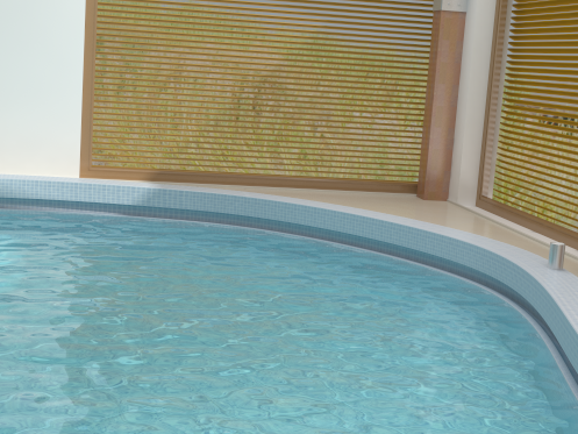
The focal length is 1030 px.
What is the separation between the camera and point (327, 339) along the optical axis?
6.70 meters

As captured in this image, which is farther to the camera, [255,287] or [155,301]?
[255,287]

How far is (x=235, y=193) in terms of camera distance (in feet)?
35.9

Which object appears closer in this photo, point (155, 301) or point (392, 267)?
point (155, 301)

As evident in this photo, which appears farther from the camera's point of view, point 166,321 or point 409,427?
point 166,321

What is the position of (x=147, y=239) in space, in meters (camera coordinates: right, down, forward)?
(-1.35, 0.21, 9.82)

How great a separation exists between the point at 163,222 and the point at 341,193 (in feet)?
7.95

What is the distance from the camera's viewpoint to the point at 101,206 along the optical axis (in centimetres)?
1113

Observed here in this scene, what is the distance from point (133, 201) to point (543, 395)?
615cm

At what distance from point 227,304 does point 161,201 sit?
147 inches

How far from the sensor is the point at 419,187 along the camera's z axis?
12.4 metres

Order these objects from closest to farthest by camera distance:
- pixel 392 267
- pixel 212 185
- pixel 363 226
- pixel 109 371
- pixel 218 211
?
pixel 109 371
pixel 392 267
pixel 363 226
pixel 218 211
pixel 212 185

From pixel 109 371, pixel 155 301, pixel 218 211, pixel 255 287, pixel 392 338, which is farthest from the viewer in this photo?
pixel 218 211

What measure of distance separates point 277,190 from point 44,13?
129 inches

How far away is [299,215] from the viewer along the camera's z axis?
414 inches

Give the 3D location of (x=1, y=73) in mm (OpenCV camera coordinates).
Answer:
(-3187, -1585, 11452)

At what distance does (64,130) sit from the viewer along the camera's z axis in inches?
459

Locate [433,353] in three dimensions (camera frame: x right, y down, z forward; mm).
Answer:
(916, 865, 6544)

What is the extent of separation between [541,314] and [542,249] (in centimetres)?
215

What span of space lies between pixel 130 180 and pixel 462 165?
3.81 meters

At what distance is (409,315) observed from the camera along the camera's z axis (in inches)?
295

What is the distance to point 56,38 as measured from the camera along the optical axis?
37.7ft

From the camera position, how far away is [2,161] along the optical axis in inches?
457
